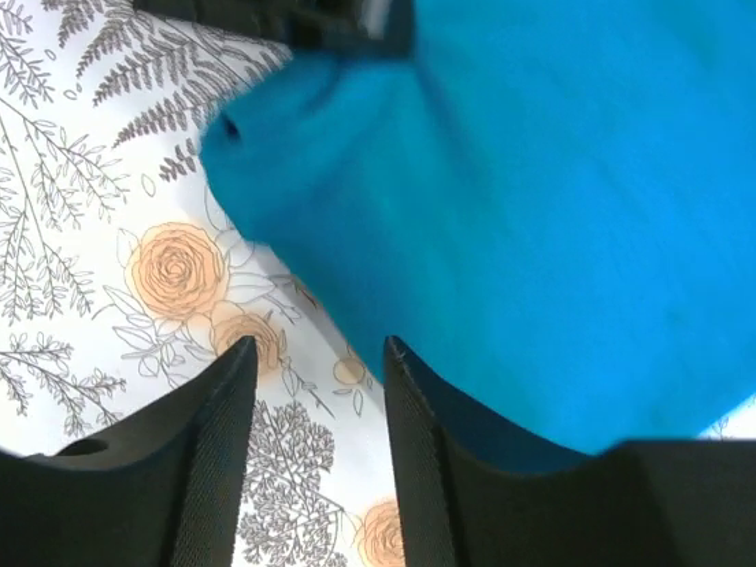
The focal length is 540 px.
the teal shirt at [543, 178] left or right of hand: right
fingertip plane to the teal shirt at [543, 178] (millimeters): 68
